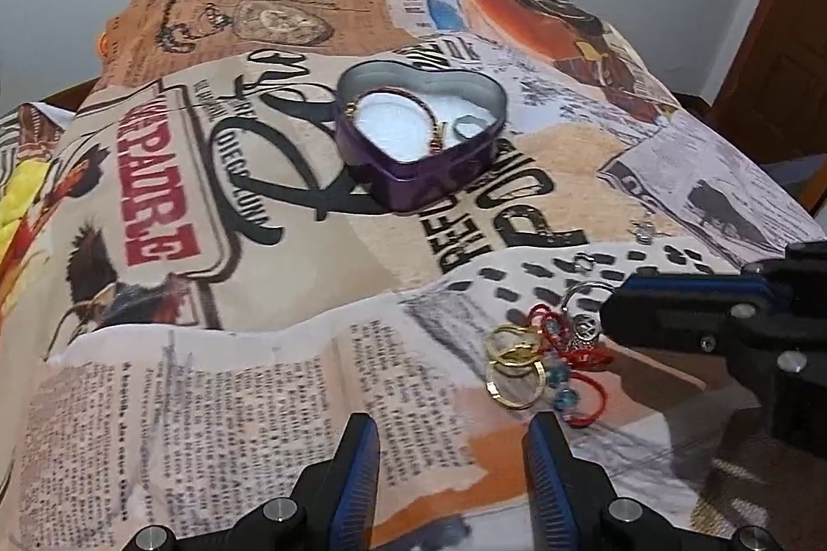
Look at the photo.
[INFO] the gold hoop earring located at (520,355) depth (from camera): 146 millimeters
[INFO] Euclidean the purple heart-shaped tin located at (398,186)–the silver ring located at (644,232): 124 millimeters
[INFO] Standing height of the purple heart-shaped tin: 36 millimeters
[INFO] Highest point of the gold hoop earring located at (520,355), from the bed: 20 millimeters
